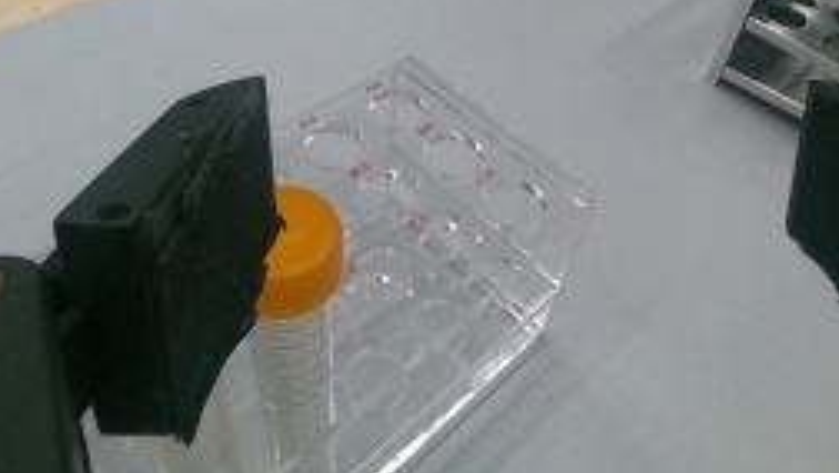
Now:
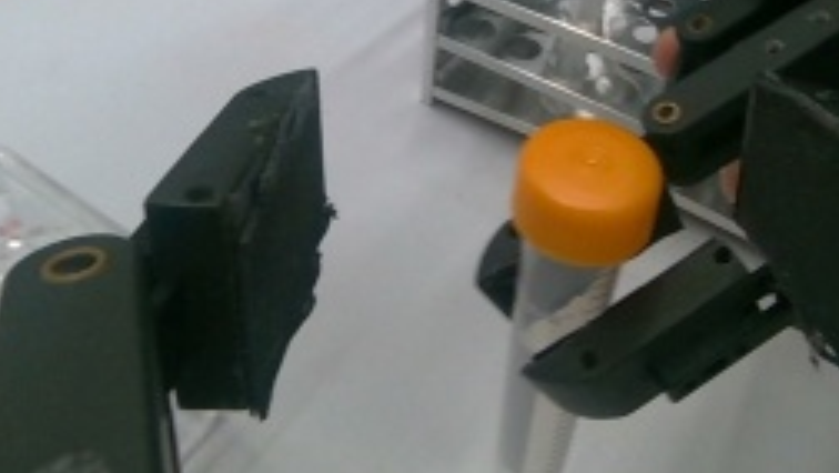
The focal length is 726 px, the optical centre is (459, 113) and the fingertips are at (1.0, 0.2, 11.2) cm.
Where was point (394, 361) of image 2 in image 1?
[700, 321]
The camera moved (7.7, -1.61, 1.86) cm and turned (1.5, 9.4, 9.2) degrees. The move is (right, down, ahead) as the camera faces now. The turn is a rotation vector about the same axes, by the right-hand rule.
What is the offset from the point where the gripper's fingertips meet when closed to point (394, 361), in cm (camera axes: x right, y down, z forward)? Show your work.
Same point in image 1: (700, 321)
Lens distortion: small
With the camera's turn undone = (700, 321) rotated by (-1.5, -9.4, -9.2) degrees = (605, 302)
Parallax in x = 605 - 394 = 211 px
Pixels from centre = 605 - 459 = 146 px
Depth = (focal length * move right - pixels from centre * move ahead) / parallax = (726 * 7.7 - 146 * 1.86) / 211 = (5590.2 - 271.56) / 211 = 5318.64 / 211 = 25.2 cm
Right of the camera = (x - centre x) * depth / focal length = (394 - 459) * 25.2 / 726 = -2.3 cm
Down from the camera = (y - centre y) * depth / focal length = (361 - 113) * 25.2 / 726 = 8.6 cm
From the fingertips = (right, down, depth) - fingertips = (-2.3, 8.6, 25.2) - (1.0, 0.2, 11.2) = (-3.3, 8.4, 14.0) cm
Between the fingers? no
